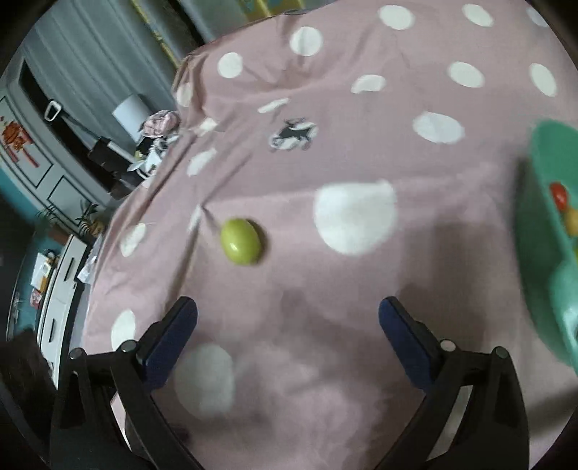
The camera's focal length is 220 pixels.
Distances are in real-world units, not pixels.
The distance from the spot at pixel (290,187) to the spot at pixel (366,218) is 3.3in.
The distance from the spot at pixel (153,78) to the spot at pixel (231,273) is 44.1in.
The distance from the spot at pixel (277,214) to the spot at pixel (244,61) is 16.4in.
